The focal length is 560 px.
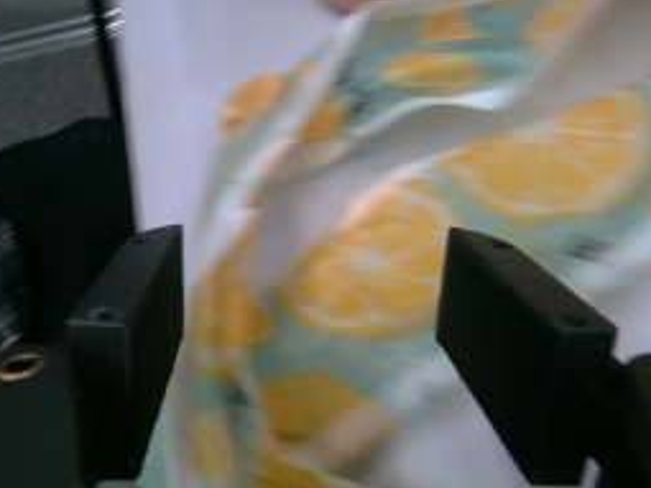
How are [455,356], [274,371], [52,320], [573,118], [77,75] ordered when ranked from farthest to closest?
[77,75] → [52,320] → [573,118] → [274,371] → [455,356]

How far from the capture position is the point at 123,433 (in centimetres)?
6.9

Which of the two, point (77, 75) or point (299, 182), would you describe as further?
point (77, 75)

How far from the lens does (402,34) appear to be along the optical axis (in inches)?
6.91

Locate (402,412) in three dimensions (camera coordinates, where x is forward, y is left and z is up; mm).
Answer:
(119, -15, -35)

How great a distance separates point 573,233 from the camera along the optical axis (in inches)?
5.61

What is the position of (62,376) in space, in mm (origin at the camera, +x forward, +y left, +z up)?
(61, 30, -15)

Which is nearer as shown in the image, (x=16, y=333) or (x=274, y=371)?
(x=274, y=371)

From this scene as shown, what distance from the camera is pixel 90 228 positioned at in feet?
0.758

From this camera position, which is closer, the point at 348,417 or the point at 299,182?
the point at 348,417

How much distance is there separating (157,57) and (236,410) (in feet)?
0.465

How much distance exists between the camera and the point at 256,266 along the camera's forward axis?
15.5 centimetres

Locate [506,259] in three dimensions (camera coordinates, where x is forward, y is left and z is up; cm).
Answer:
(8.8, -2.7, -0.2)

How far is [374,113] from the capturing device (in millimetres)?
170

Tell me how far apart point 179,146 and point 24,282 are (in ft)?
0.326

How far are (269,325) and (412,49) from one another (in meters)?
0.100

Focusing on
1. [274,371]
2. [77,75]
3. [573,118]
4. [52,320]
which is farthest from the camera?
[77,75]

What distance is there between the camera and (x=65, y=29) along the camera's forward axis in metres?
1.017

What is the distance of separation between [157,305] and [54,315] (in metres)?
0.161

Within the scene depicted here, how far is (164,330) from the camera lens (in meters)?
0.085

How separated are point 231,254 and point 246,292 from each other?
0.010 meters

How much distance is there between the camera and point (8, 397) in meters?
0.057

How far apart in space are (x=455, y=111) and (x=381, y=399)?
0.101m
